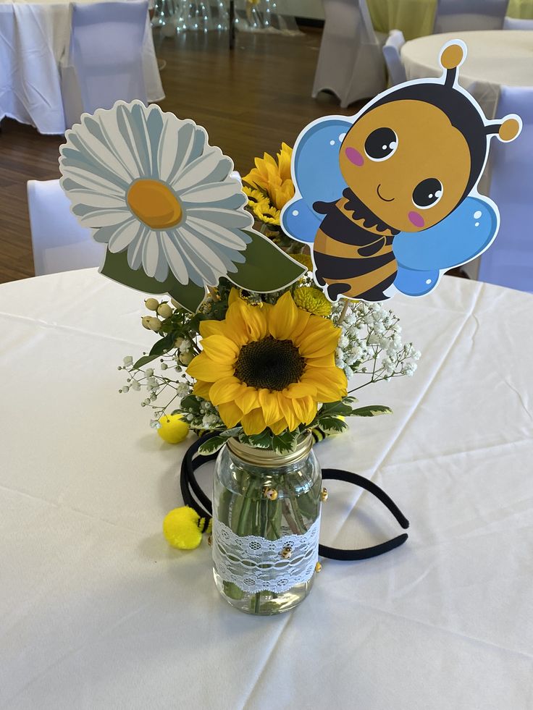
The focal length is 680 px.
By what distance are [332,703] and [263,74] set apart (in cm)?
633

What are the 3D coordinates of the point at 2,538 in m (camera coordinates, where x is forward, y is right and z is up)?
(0.89, -0.35, -0.24)

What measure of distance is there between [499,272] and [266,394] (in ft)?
6.36

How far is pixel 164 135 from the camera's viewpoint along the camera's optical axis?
0.59 meters

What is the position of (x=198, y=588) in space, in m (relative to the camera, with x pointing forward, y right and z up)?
(0.84, -0.08, -0.29)

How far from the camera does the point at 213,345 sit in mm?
623

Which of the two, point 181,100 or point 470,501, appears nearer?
point 470,501

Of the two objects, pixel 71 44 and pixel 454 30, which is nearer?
pixel 71 44

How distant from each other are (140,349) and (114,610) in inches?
22.2

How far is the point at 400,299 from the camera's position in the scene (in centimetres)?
146

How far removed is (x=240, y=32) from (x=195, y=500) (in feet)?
26.1

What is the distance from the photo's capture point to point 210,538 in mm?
871

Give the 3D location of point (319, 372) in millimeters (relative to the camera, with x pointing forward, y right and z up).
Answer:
(630, 49, -16)

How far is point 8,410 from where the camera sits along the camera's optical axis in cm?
111

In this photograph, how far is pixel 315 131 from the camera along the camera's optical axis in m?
0.62

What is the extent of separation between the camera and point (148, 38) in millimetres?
5074

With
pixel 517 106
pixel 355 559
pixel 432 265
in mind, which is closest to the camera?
pixel 432 265

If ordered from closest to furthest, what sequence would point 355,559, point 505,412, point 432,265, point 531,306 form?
point 432,265 < point 355,559 < point 505,412 < point 531,306

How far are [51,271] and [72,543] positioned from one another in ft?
3.32

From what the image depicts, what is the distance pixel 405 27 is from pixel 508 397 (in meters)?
4.86

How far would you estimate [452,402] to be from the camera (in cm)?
116

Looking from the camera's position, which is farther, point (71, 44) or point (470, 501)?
point (71, 44)

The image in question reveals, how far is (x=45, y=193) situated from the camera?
1.64 metres
